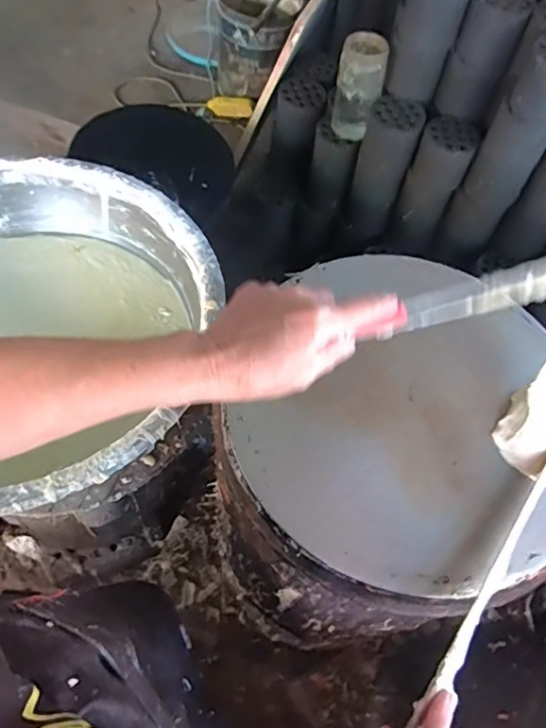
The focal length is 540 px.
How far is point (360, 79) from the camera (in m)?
0.97
